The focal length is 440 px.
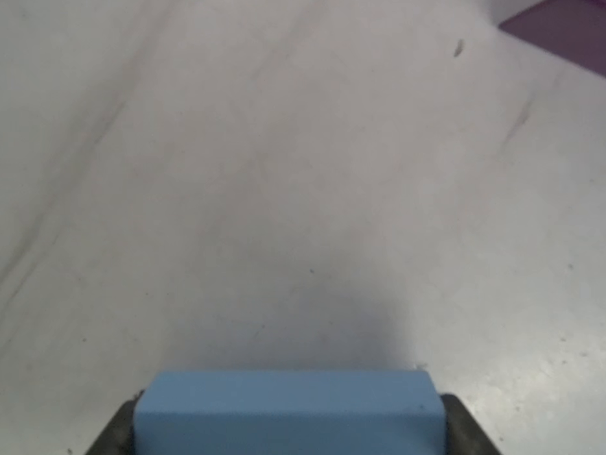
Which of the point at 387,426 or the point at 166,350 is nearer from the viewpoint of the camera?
the point at 387,426

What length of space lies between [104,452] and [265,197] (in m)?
0.055

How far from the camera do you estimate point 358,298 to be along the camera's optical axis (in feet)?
0.350

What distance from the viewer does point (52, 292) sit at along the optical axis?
103 mm

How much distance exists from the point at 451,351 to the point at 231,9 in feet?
0.296

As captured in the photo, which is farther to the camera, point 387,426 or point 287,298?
point 287,298

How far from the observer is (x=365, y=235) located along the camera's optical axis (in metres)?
0.103

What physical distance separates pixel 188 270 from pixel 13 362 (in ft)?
0.157

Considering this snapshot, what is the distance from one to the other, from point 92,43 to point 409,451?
10.1cm

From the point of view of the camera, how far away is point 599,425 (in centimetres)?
11.7

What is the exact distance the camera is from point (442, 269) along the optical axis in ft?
0.347

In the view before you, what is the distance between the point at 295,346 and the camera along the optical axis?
0.109 m

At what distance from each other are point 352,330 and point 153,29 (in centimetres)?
7.9

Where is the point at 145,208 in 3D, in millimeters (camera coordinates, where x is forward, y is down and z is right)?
(100, -4, -37)

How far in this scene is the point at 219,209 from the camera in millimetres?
101

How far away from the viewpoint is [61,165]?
9.7 cm

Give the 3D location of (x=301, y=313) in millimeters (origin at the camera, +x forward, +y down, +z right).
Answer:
(107, 18, 0)

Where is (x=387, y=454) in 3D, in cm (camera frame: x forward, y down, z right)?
(8.7, 3.8, 1.5)

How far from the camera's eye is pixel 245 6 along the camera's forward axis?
9.1 centimetres

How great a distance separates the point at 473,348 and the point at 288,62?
7.6 centimetres
